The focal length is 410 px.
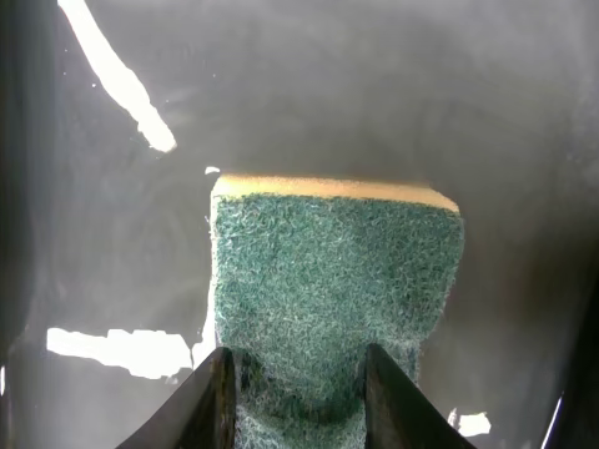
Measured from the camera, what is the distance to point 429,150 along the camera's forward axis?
107 mm

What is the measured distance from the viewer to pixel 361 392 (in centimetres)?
9.4

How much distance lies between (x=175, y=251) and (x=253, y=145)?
1.44 inches

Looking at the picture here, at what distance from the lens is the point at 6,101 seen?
0.103 metres

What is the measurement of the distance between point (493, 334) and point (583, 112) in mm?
66

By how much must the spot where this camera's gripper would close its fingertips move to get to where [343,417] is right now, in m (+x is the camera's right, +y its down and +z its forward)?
(0.011, 0.012, 0.000)

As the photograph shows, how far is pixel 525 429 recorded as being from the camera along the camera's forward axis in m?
0.126

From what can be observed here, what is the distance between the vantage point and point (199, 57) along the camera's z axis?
0.333ft

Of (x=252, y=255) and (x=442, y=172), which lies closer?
(x=252, y=255)

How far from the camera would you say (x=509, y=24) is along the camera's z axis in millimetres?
101

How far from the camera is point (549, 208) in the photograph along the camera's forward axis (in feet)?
0.364

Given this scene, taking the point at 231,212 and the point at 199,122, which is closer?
the point at 231,212

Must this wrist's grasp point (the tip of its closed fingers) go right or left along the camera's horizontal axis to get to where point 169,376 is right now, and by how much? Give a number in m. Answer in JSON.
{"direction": "left", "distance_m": 0.038}

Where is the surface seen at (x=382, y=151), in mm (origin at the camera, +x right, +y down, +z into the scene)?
(22, -19, 107)

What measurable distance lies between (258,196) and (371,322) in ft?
0.123

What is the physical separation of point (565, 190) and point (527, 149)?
0.016 meters

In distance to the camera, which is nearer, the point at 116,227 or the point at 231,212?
the point at 231,212

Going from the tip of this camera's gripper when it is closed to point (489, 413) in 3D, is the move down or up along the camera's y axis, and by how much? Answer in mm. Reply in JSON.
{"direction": "down", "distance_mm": 25}

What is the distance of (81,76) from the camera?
4.01 inches

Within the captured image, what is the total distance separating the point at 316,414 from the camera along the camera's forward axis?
0.311ft

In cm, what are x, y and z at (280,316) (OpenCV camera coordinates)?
(-0.4, 2.0, 8.9)

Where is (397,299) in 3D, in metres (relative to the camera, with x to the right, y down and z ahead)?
(0.022, 0.017, 0.089)

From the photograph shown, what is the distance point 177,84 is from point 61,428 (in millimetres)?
109

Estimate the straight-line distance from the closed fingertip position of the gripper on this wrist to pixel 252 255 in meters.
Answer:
0.030

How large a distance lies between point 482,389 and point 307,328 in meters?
0.069
